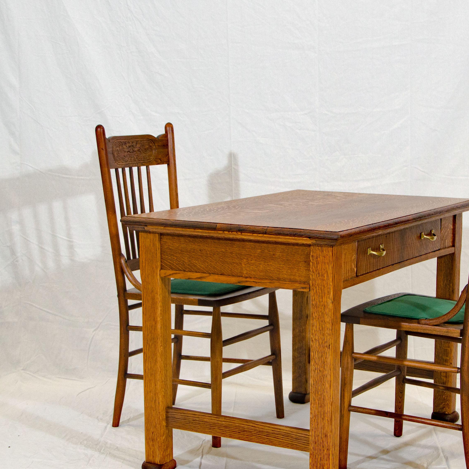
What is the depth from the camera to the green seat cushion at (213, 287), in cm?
326.8
